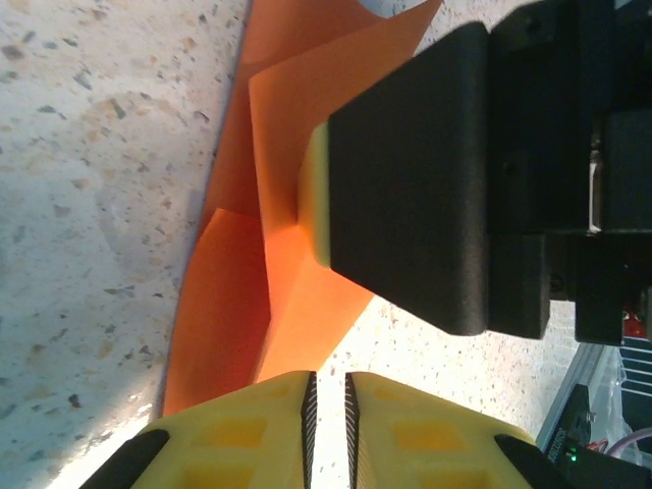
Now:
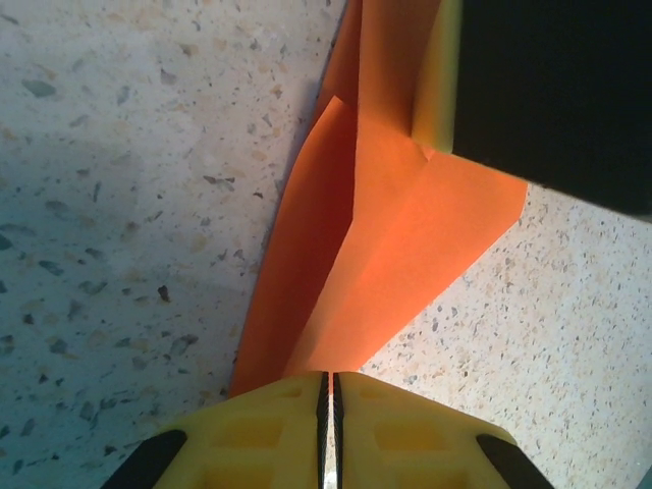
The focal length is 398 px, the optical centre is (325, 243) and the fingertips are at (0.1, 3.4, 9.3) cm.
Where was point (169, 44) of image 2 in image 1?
[61, 182]
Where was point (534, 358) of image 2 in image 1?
[424, 377]
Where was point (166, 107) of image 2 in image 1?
[63, 237]
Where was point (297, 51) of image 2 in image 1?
[182, 165]
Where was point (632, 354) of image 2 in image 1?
[507, 353]
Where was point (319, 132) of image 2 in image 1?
[208, 232]
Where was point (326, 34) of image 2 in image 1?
[207, 146]
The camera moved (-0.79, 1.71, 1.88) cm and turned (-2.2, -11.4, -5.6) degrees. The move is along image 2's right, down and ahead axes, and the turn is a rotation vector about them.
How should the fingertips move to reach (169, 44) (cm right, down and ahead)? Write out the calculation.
Same point in image 1: (61, 182)
Lens distortion: small
Without the rotation = (61, 182) rotated by (2.2, 11.4, 5.6) degrees = (168, 154)
Parallax in y = 154 - 44 = 110 px
Pixels from centre = 154 - 243 = -89 px
Depth = (focal length · move down - pixels from centre · move ahead) / parallax = (398 · 1.71 - (-89) · 1.88) / 110 = (680.58 - (-167.32)) / 110 = 847.9 / 110 = 7.7 cm
Right of the camera = (x - centre x) · depth / focal length = (169 - 325) · 7.7 / 398 = -3.0 cm
Down from the camera = (y - centre y) · depth / focal length = (44 - 243) · 7.7 / 398 = -3.9 cm
Offset = (right, down, depth) - fingertips = (-3.0, -3.9, 7.7) - (0.1, 3.4, 9.3) = (-3.1, -7.3, -1.6) cm
Is that point where the fingertips would close? no
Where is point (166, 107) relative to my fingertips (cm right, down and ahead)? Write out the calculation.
Same point in image 1: (63, 237)
Lens distortion: small
Without the rotation = (63, 237) rotated by (2.2, 11.4, 5.6) degrees = (166, 204)
Parallax in y = 204 - 107 = 97 px
Pixels from centre = 204 - 243 = -39 px
Depth = (focal length · move down - pixels from centre · move ahead) / parallax = (398 · 1.71 - (-39) · 1.88) / 97 = (680.58 - (-73.32)) / 97 = 753.9 / 97 = 7.8 cm
Right of the camera = (x - centre x) · depth / focal length = (166 - 325) · 7.8 / 398 = -3.1 cm
Down from the camera = (y - centre y) · depth / focal length = (107 - 243) · 7.8 / 398 = -2.7 cm
Offset = (right, down, depth) - fingertips = (-3.1, -2.7, 7.8) - (0.1, 3.4, 9.3) = (-3.2, -6.1, -1.5) cm
Is that point where the fingertips would close? no
